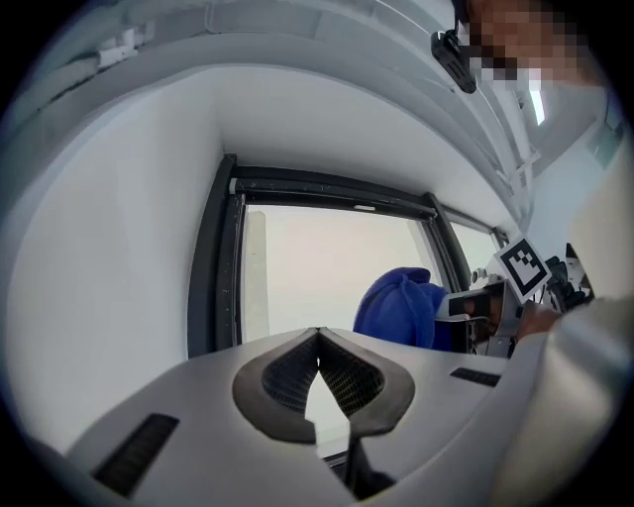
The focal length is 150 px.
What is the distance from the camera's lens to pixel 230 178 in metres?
0.354

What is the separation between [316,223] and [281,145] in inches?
10.78

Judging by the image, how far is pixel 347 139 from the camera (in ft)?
1.272

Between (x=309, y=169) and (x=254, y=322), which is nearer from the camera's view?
(x=254, y=322)

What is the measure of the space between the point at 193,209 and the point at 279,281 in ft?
0.885

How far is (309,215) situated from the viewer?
50.8 cm

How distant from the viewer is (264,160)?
42.7 cm

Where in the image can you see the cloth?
[400,307]

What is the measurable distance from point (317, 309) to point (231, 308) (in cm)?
22.4

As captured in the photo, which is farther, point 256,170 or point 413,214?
point 413,214

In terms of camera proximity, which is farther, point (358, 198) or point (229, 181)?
point (358, 198)

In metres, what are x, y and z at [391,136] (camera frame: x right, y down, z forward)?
(0.234, -0.376, 0.372)

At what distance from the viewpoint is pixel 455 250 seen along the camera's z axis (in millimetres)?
530

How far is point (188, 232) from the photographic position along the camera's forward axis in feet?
0.757

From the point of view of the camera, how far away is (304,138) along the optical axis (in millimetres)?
374

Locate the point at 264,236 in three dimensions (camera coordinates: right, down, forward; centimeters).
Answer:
(-15.8, -5.5, 43.1)

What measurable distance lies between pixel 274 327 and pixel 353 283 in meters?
0.264

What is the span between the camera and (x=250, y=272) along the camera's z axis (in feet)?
1.246
